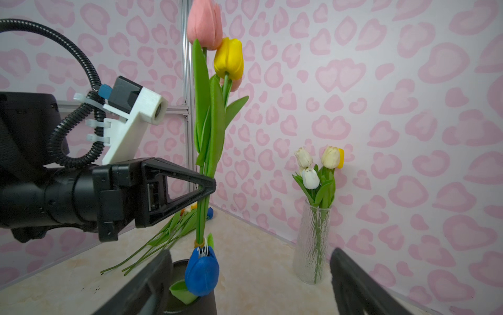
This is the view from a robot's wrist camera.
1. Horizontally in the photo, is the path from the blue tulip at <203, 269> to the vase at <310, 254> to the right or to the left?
right
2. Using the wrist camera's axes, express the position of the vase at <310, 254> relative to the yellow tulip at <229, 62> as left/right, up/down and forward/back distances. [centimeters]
right by 17.4 centimetres; down by 32.1 centimetres; forward by 26.3 centimetres
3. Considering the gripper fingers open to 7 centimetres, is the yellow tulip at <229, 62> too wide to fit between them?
no
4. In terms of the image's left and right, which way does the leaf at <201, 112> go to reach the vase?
right
